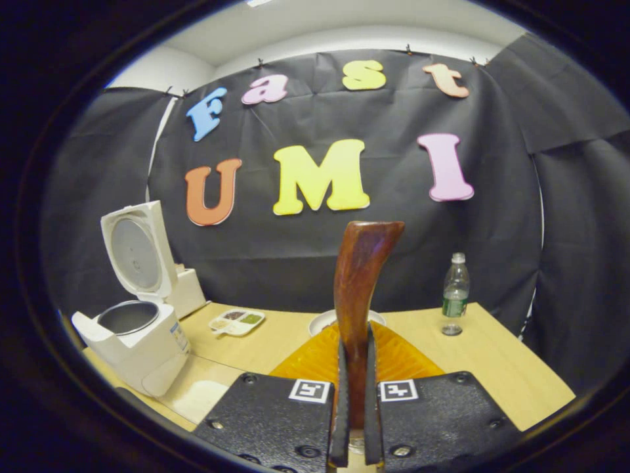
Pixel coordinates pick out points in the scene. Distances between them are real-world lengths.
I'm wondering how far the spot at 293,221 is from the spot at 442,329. 60.8 cm.
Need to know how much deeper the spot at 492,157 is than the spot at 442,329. 14.1 cm.
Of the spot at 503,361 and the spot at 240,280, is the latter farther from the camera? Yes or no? Yes.
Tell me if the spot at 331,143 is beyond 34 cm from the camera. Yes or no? Yes.
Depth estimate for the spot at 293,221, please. 74.8 cm.
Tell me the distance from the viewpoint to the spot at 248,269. 77.9 cm.
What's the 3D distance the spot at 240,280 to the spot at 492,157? 113.6 cm.
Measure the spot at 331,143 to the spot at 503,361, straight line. 89.5 cm.
